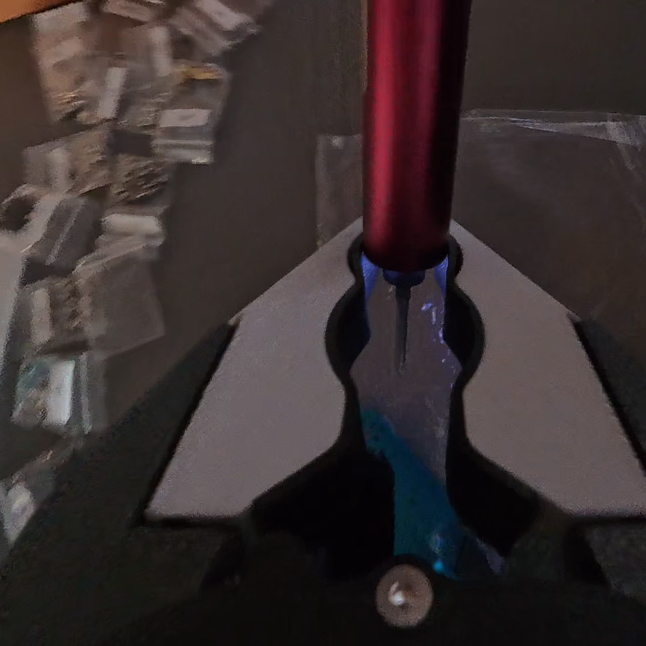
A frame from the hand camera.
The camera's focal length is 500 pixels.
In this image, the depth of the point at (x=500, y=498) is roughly 3in.
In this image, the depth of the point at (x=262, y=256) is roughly 11in.
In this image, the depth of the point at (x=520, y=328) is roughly 3in.
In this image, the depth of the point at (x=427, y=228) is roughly 4in.
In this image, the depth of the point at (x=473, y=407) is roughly 3in.
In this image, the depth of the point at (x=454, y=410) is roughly 3in.
